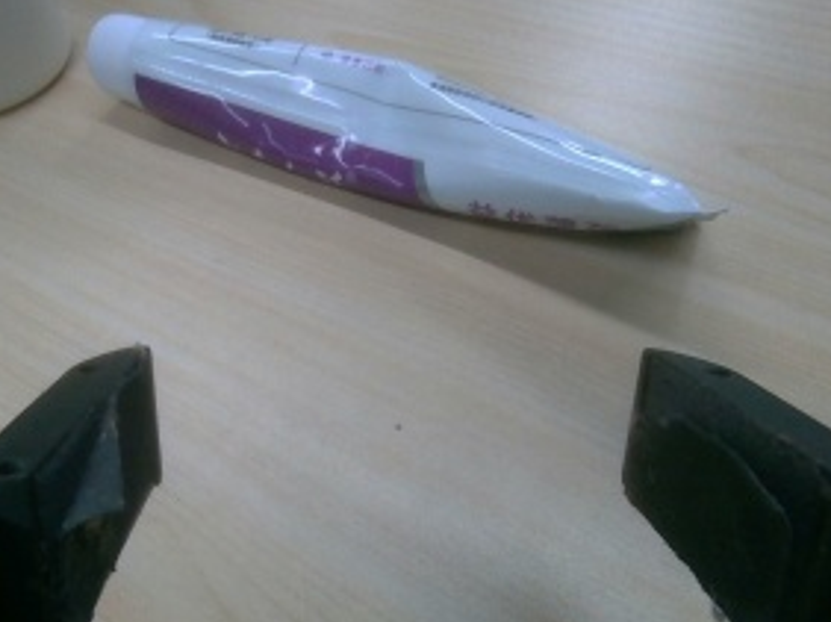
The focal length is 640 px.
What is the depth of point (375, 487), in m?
0.15
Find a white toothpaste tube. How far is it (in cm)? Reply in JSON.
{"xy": [343, 116], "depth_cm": 18.6}
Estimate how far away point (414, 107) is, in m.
0.18
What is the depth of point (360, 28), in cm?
24.8
